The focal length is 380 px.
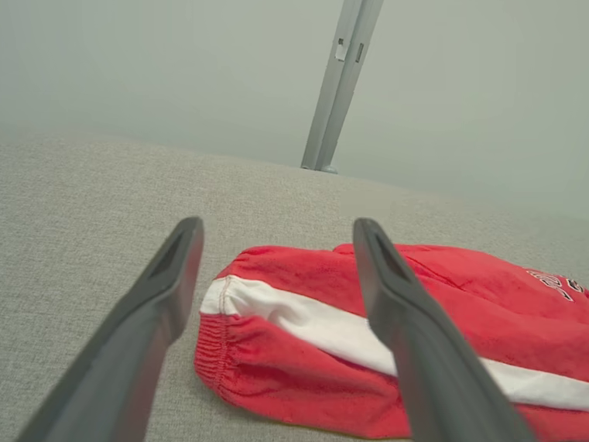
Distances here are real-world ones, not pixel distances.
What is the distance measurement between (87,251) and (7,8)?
0.622 metres

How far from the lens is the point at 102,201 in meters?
0.322

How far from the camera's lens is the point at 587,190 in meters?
0.953

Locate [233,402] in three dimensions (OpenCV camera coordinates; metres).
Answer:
(-0.033, 0.097, 0.201)

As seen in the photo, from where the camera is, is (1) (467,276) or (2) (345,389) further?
(1) (467,276)

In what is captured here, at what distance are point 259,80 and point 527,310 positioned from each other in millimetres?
600

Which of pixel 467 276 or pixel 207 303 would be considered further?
pixel 467 276

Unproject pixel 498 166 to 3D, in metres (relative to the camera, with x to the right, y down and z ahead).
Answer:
(0.464, -0.125, 0.893)

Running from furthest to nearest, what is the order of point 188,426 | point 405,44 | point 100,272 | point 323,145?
point 323,145 > point 405,44 > point 100,272 > point 188,426

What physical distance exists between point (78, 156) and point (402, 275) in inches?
15.85

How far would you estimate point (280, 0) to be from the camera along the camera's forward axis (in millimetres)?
650

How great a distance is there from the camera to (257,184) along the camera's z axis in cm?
42.1

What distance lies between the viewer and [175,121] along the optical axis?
0.746 m

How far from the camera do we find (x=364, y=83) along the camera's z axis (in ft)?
2.492

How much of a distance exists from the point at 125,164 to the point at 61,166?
6.3 centimetres

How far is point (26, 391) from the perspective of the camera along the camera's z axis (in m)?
0.186

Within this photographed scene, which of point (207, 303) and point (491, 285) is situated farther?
point (491, 285)

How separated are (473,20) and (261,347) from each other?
76.6 centimetres

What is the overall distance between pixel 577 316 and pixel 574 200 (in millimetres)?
834

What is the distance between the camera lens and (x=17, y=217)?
0.928 ft

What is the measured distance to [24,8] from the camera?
604mm

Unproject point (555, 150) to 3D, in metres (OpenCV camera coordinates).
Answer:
(0.588, -0.160, 0.882)

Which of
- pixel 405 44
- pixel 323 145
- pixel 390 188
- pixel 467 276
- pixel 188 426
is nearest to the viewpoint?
pixel 188 426
